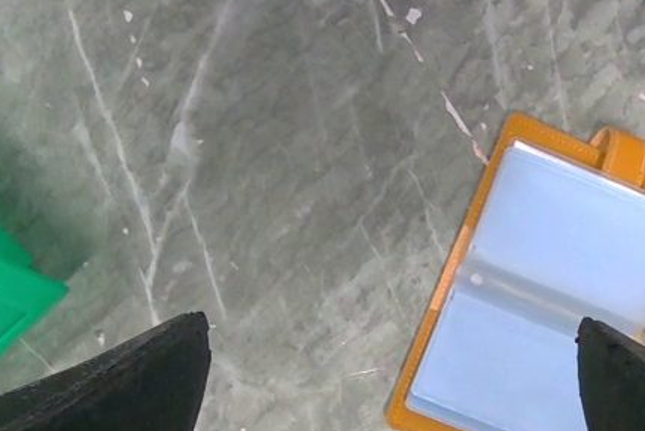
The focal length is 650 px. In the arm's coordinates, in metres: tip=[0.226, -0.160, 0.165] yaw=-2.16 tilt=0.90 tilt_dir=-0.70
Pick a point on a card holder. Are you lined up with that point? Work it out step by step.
Card holder: pixel (569, 242)
Going straight down, the gripper lands at: (360, 294)
Error right in the picture ≈ 0.094 m
Error up in the picture ≈ 0.025 m
Picture right, in the arm's axes = (cos(yaw), sin(yaw)) = (cos(-2.16), sin(-2.16)) = (-0.556, -0.831)
Picture up, in the arm's axes = (-sin(yaw), cos(yaw)) = (0.831, -0.556)
Move = error right · picture right + error up · picture up = 0.094 · (-0.556, -0.831) + 0.025 · (0.831, -0.556) = (-0.031, -0.092) m
New position = tip + move = (0.226, -0.160) + (-0.031, -0.092) = (0.195, -0.252) m
Distance to move = √((-0.031)² + (-0.092)²) = 0.097 m
Lined up (within 0.02 m)? 0.097 ≥ 0.02, so no
